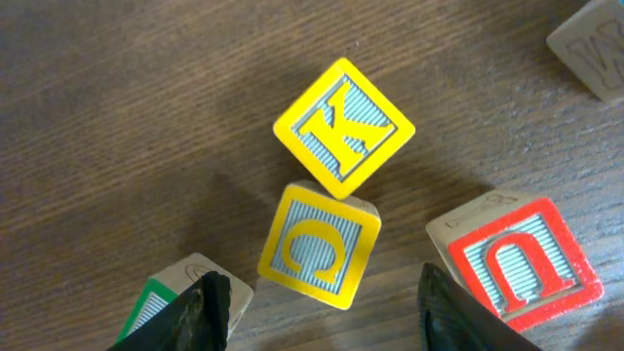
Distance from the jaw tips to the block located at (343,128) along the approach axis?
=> 0.017 m.
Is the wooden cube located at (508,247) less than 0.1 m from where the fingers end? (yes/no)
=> Yes.
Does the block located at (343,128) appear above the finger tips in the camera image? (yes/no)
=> Yes.
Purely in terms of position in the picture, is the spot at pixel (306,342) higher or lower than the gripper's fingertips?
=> Lower.
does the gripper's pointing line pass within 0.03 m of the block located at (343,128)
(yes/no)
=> No.
